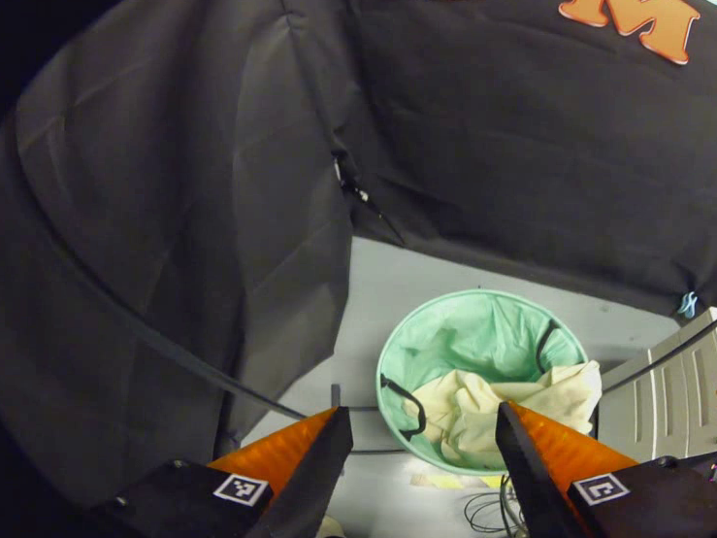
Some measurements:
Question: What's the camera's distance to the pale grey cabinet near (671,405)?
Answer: ~14.1 inches.

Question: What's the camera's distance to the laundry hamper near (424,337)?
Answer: ~23.3 inches.

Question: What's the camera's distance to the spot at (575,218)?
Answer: ~30.7 inches.

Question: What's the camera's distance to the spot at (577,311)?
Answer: ~37.9 inches.

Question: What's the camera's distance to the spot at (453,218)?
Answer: ~38.4 inches.

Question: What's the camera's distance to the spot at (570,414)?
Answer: ~14.6 inches.

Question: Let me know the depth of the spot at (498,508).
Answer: ~20.7 inches.

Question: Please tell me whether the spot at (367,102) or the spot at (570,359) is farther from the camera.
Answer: The spot at (367,102).

